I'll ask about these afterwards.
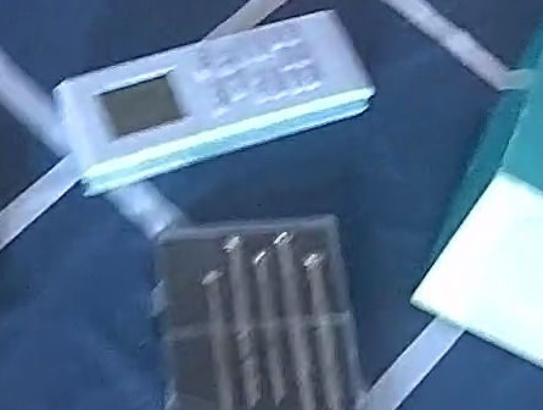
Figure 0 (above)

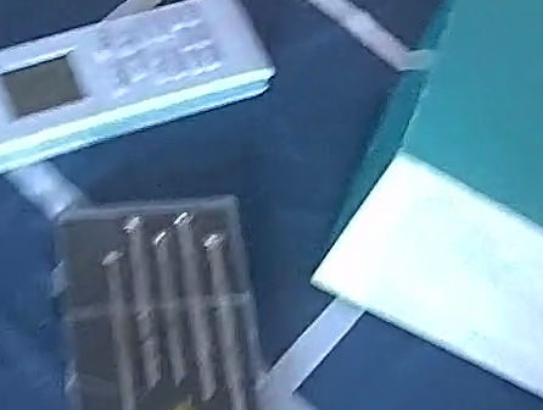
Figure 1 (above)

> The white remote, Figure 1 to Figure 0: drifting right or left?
right
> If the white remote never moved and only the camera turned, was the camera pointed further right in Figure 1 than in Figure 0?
yes
